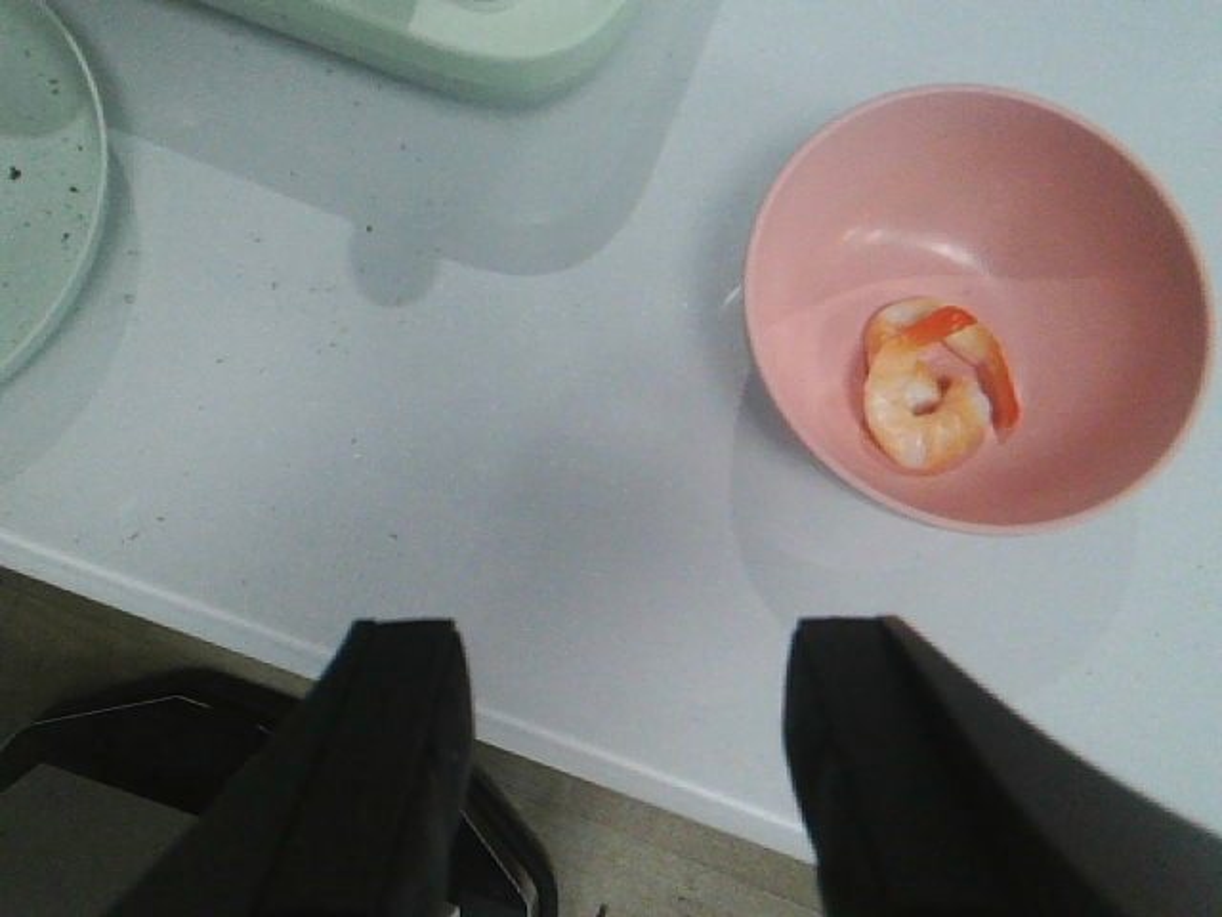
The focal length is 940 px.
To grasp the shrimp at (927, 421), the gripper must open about 0.051 m.
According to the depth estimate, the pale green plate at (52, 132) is 0.320 m from the camera.
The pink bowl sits 0.306 m from the camera.
